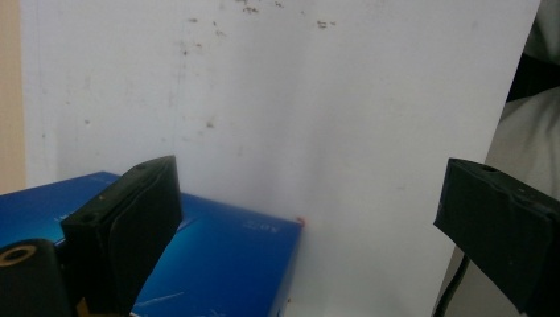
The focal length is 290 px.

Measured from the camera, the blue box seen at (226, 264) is 21 centimetres away.
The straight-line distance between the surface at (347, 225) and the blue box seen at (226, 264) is 13 centimetres.
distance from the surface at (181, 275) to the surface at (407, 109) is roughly 23 centimetres
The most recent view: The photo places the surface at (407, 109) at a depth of 25 centimetres.
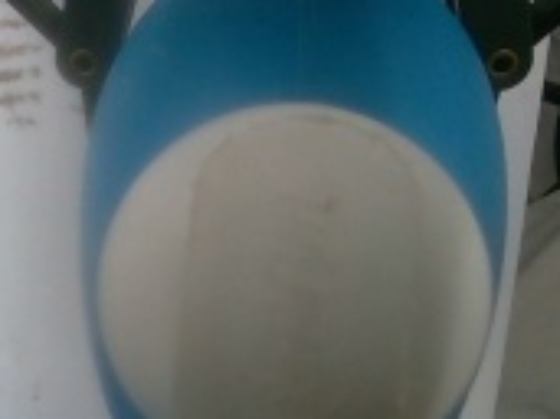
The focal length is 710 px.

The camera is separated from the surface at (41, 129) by 32 centimetres.
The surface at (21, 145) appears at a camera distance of 32 centimetres.
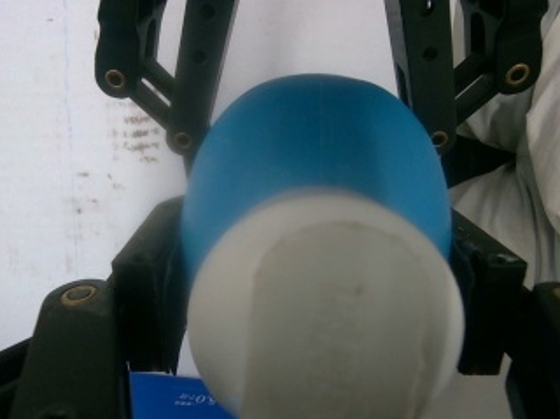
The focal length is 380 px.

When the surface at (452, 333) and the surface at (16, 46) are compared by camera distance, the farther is the surface at (16, 46).
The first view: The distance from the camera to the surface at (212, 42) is 28 centimetres.
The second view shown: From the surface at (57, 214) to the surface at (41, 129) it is 4 centimetres.
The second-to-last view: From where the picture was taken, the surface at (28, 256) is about 33 centimetres away.
